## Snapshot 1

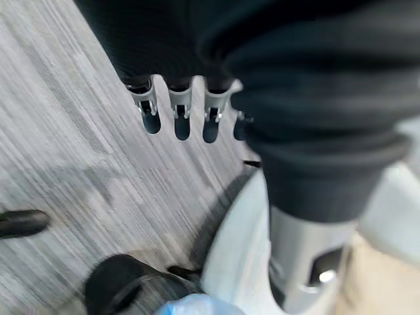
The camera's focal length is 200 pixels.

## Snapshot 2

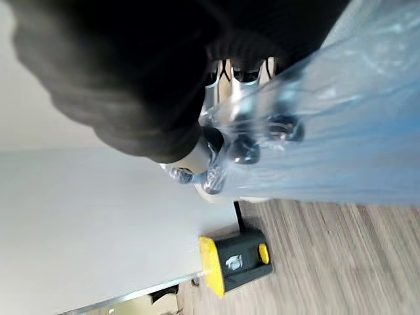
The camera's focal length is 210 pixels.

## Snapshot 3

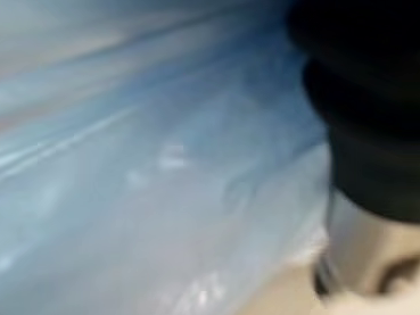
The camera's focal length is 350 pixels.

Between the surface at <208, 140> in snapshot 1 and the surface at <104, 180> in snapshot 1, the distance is 495 mm.
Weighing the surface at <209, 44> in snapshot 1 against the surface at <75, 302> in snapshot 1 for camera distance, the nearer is the surface at <209, 44> in snapshot 1.
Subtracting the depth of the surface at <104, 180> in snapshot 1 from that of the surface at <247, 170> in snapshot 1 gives 373 mm.
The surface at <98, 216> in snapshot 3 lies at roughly 160 mm from the camera.
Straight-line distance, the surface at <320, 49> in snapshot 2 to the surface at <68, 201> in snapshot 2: 1549 mm.
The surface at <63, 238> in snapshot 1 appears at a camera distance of 512 mm.
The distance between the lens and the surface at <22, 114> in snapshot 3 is 151 mm.
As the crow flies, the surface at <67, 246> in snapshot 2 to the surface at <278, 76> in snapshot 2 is 1506 mm.
